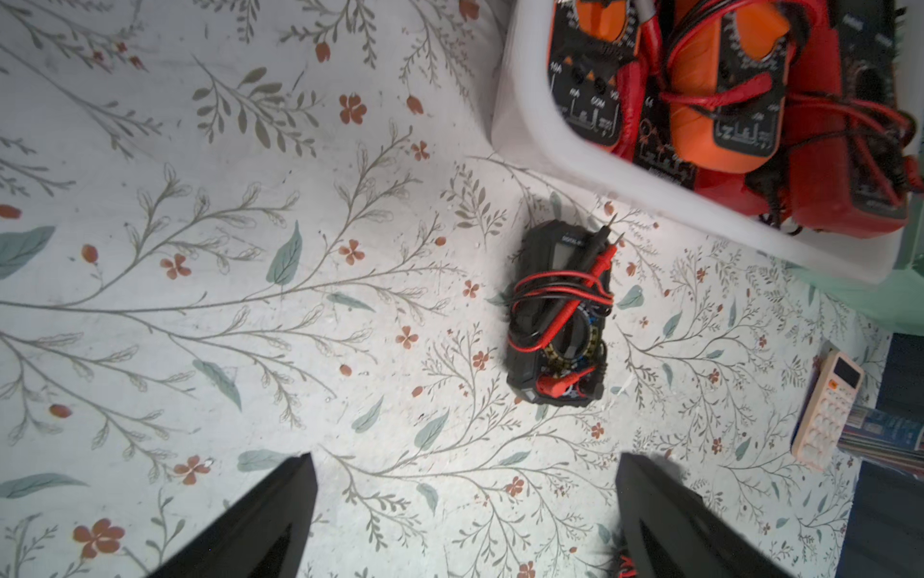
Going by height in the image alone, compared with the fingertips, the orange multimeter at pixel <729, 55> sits higher.
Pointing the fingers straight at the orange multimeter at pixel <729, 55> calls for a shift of 6 inches to the right and 5 inches up.
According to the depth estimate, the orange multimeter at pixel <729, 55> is 8 inches from the camera.
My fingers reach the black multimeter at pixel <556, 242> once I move 3 inches to the right, 1 inch up and 6 inches forward.
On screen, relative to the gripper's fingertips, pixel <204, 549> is lower.
